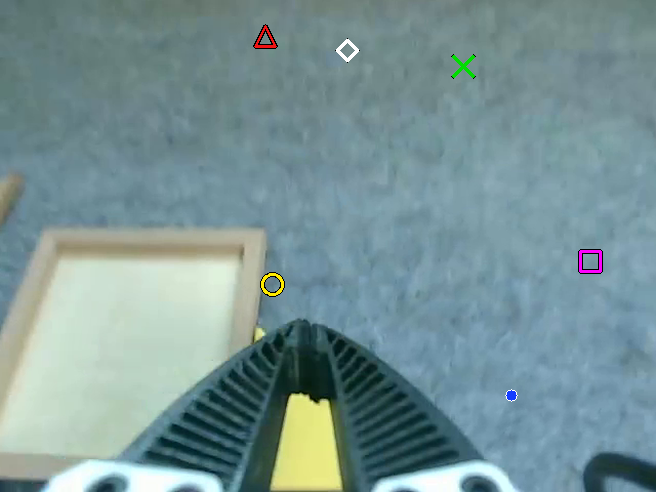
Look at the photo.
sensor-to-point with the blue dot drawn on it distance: 208 millimetres
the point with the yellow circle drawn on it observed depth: 238 millimetres
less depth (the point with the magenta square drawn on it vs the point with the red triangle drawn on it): the point with the magenta square drawn on it
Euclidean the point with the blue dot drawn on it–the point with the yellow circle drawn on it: 125 millimetres
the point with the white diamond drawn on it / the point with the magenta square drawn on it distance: 205 millimetres
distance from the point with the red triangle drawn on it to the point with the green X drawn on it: 139 millimetres
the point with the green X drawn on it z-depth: 308 millimetres
